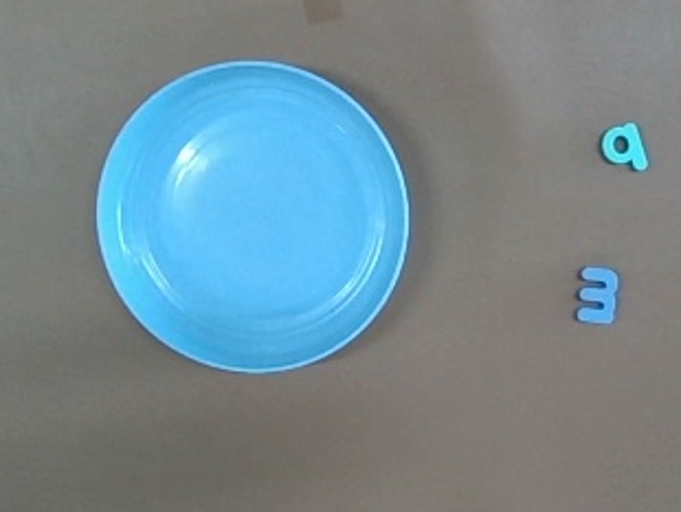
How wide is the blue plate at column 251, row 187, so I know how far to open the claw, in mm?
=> Around 197 millimetres across.
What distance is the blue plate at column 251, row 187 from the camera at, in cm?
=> About 55.6 centimetres from the camera.
